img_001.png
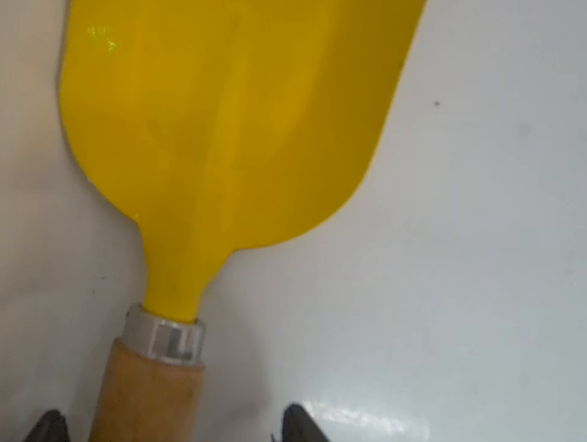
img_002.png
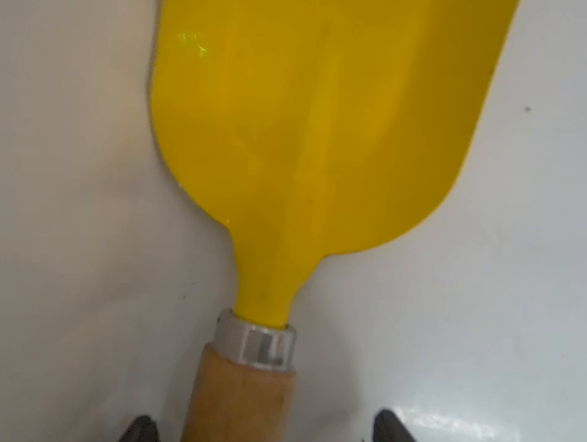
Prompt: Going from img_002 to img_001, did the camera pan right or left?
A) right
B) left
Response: A) right

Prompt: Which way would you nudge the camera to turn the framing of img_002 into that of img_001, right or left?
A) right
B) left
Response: A) right

